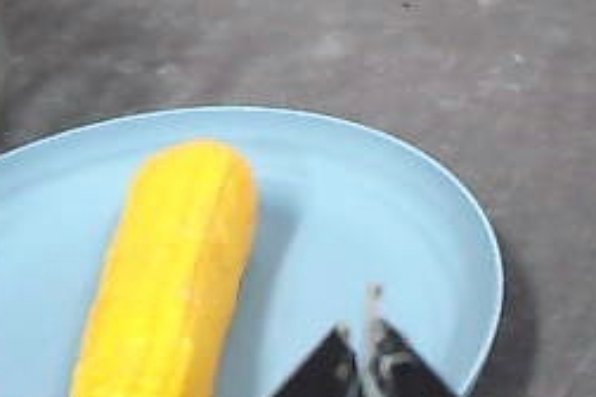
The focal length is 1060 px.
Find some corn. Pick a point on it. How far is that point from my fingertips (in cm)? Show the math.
Where the fingertips would meet: pixel (363, 350), depth ~ 13.4 cm
Corn: pixel (173, 265), depth ~ 29.3 cm
Ahead = object depth - fingertip depth = 29.3 - 13.4 = 15.9 cm
Right of the fingertips ~ -5.2 cm
Down from the fingertips ~ 0.7 cm
Straight-line distance = sqrt(ahead**2 + right**2 + down**2) = sqrt(15.9**2 + (-5.2)**2 + 0.7**2) = 16.7 cm
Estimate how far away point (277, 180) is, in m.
0.381
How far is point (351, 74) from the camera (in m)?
0.462
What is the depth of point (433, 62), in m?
0.465
